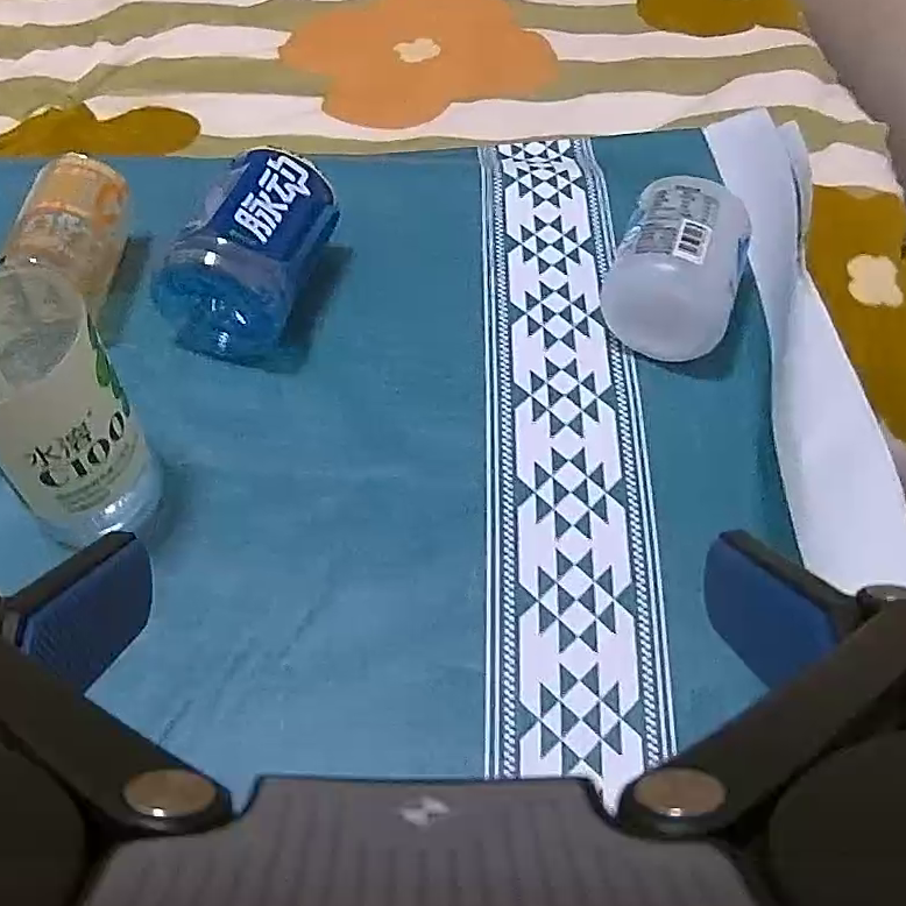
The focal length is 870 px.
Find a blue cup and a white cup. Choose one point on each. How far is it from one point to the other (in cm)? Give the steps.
Blue cup: at (247, 255), depth: about 37.0 cm
White cup: at (678, 284), depth: about 36.7 cm
Difference across the image: about 18.7 cm
Depth difference = 37.0 - 36.7 = 0.3 cm
Straight-line distance = sqrt(difference across the image^2 + depth difference^2) = sqrt(18.7^2 + 0.3^2) = 18.7 cm
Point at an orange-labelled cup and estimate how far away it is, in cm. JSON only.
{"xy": [66, 226], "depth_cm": 38.9}
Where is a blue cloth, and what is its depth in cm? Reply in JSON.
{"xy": [363, 459], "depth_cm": 37.2}
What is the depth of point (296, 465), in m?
0.37
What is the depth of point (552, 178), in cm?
48.8
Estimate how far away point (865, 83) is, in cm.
103.8
